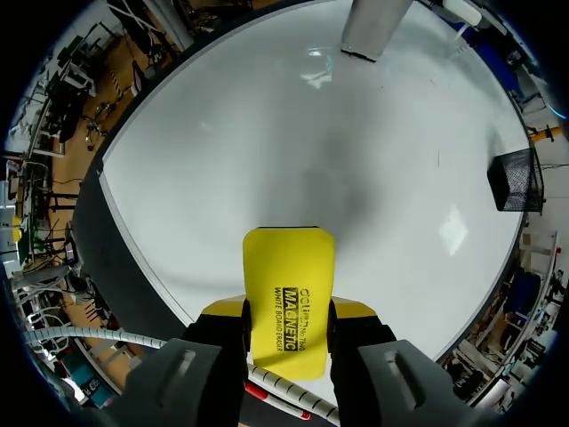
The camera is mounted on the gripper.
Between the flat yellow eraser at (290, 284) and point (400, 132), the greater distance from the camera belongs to point (400, 132).
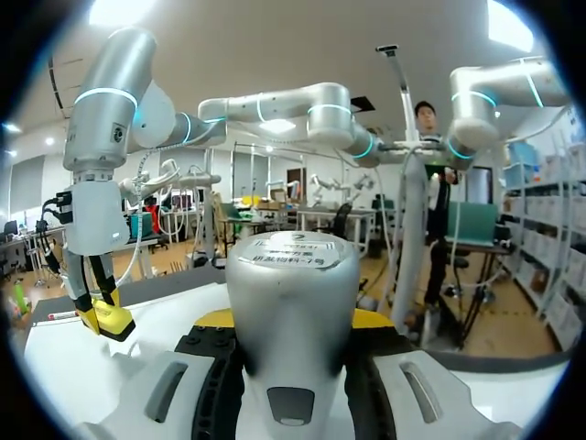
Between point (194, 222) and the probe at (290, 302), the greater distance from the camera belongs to point (194, 222).
